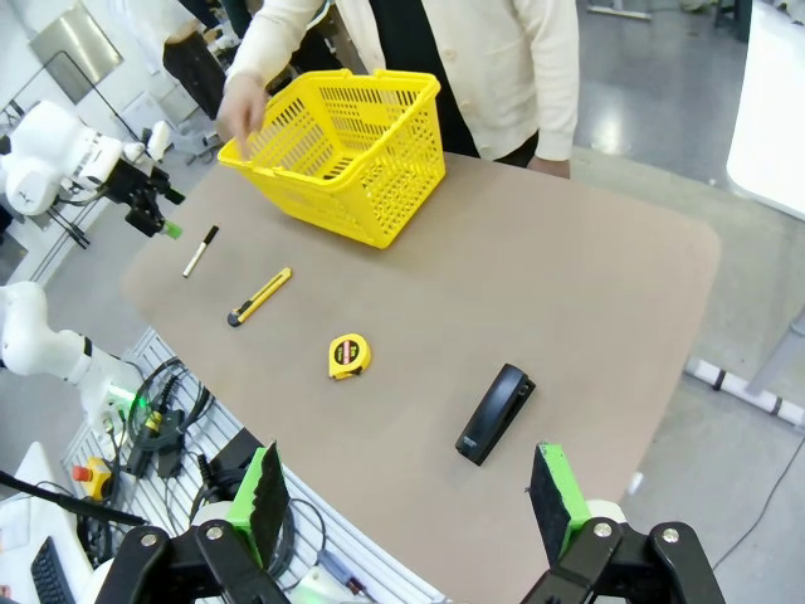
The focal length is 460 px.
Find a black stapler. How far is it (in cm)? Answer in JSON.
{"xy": [496, 413], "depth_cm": 48.8}
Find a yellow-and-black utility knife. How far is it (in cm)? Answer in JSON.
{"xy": [259, 297], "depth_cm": 77.5}
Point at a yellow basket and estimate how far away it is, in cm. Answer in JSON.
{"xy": [340, 152], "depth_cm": 91.0}
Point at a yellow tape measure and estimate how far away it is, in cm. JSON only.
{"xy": [349, 356], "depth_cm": 62.8}
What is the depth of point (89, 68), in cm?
302.7
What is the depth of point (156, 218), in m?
0.646
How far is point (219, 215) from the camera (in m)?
0.991
